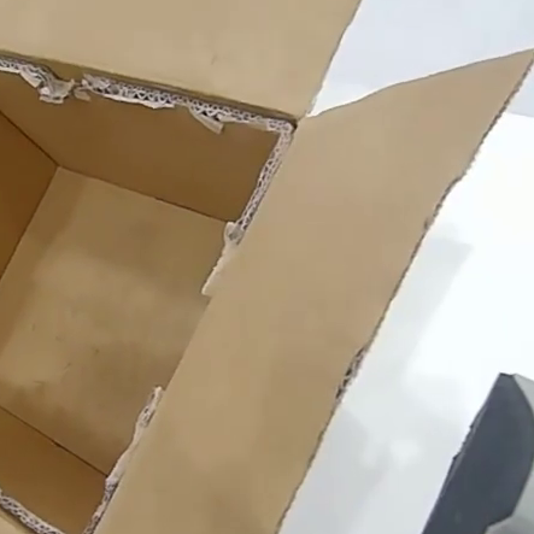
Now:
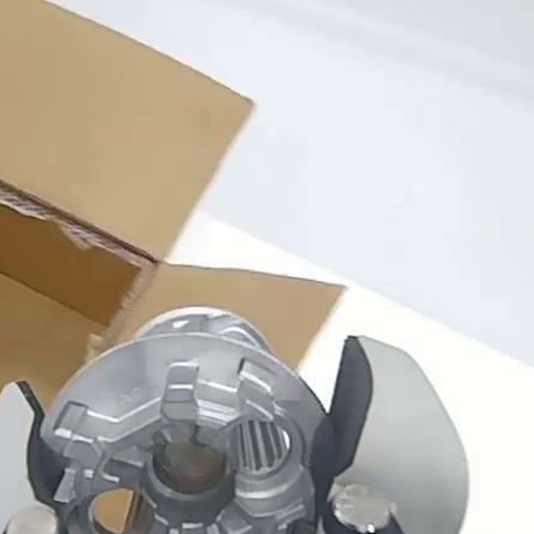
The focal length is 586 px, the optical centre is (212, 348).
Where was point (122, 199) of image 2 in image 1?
[249, 60]
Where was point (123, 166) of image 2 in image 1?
[248, 24]
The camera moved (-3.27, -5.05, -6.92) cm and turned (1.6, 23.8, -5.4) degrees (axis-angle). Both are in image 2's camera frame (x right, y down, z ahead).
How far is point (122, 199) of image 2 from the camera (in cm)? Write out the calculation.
In image 1: (249, 60)
Lens distortion: too large to triangulate
Depth ~ 34.5 cm
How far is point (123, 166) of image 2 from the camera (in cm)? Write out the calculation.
In image 1: (248, 24)
Lens distortion: too large to triangulate
Depth ~ 34.9 cm
